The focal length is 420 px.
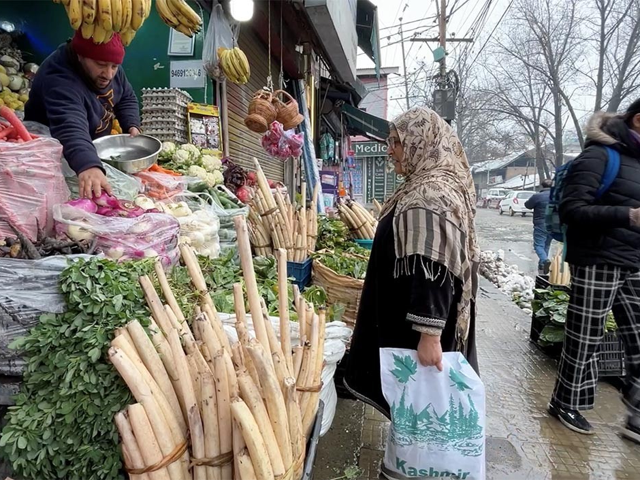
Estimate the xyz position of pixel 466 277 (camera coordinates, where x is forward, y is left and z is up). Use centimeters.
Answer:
(209, -71, -18)

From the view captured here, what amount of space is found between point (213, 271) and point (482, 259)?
8.71 meters

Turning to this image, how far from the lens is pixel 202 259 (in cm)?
289

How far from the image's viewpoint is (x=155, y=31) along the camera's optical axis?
5.58 m

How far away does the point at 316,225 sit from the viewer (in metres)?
4.24

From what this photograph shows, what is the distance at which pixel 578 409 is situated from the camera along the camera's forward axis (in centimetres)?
312

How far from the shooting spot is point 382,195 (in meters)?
24.8

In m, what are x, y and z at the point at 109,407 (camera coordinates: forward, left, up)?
(1.60, 0.82, -0.65)

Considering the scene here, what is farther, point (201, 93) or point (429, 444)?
point (201, 93)

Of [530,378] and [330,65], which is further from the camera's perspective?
[330,65]

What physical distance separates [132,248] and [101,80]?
1474mm

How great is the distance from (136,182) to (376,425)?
7.99 feet

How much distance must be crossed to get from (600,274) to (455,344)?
1369 millimetres

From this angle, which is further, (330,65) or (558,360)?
(330,65)

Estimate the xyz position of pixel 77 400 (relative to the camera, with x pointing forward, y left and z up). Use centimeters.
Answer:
(161, 95, -63)

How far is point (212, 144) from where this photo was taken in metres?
5.58

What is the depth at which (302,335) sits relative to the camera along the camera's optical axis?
194cm

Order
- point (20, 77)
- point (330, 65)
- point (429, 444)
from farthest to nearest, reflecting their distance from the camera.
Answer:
point (330, 65) > point (20, 77) > point (429, 444)

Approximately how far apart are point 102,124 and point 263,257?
67.0 inches

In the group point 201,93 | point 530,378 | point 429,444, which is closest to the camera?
point 429,444

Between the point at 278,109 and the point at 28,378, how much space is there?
4.41 meters

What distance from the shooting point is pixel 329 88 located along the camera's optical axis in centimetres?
1332

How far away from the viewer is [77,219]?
2.18 metres
